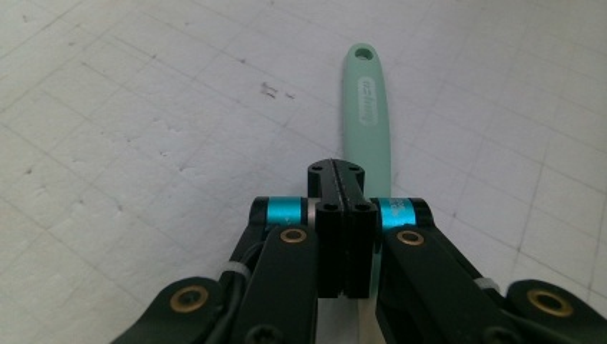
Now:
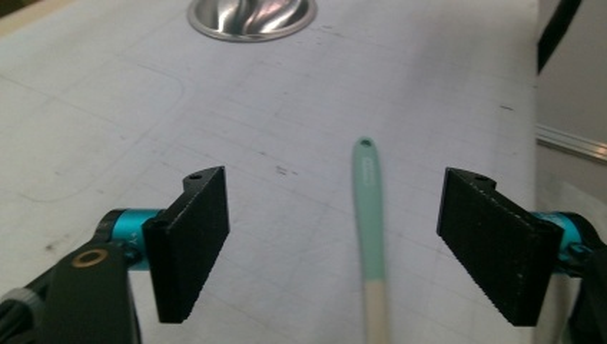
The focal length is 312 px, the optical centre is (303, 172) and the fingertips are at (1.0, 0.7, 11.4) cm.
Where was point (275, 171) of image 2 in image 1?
[259, 90]
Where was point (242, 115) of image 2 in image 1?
[219, 1]
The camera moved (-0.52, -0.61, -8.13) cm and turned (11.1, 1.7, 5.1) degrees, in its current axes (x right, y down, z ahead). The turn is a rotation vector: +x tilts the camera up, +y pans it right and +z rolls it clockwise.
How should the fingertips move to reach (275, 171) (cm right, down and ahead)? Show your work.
Same point in image 1: (259, 90)
Lens distortion: small
Corrected for the turn = (259, 90) rotated by (-11.1, -1.7, -5.1) degrees = (247, 156)
Shift in x = 247 − 275 = -28 px
Pixels from centre = 247 − 303 = -56 px
Depth = (focal length × move right − pixels from centre × move ahead) ÷ shift = (312 × (-0.52) − (-56) × (-8.13)) ÷ (-28) = (-162.24 − 455.28) ÷ (-28) = -617.52 ÷ (-28) = 22.1 cm
Right of the camera = (x − centre x) × depth ÷ focal length = (275 − 303) × 22.1 ÷ 312 = -2.0 cm
Down from the camera = (y − centre y) × depth ÷ focal length = (171 − 172) × 22.1 ÷ 312 = -0.1 cm
From the fingertips = (right, down, depth) − fingertips = (-2.0, -0.1, 22.1) − (1.0, 0.7, 11.4) = (-3.0, -0.8, 10.7) cm
Between the fingers? no
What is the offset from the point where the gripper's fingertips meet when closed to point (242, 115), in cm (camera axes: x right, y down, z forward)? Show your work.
Same point in image 1: (219, 1)
Lens distortion: small
Corrected for the turn = (219, 1) rotated by (-11.1, -1.7, -5.1) degrees = (205, 79)
Shift in x = 205 − 242 = -37 px
Pixels from centre = 205 − 303 = -98 px
Depth = (focal length × move right − pixels from centre × move ahead) ÷ shift = (312 × (-0.52) − (-98) × (-8.13)) ÷ (-37) = (-162.24 − 796.74) ÷ (-37) = -958.98 ÷ (-37) = 25.9 cm
Right of the camera = (x − centre x) × depth ÷ focal length = (242 − 303) × 25.9 ÷ 312 = -5.1 cm
Down from the camera = (y − centre y) × depth ÷ focal length = (115 − 172) × 25.9 ÷ 312 = -4.7 cm
From the fingertips = (right, down, depth) − fingertips = (-5.1, -4.7, 25.9) − (1.0, 0.7, 11.4) = (-6.1, -5.4, 14.5) cm
Between the fingers? no
